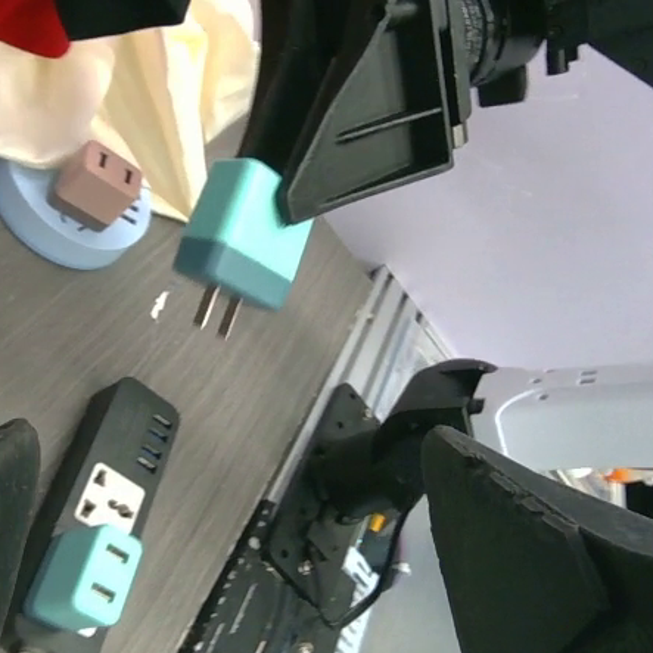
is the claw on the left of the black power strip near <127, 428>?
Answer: No.
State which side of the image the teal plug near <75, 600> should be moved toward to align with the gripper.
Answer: Right.
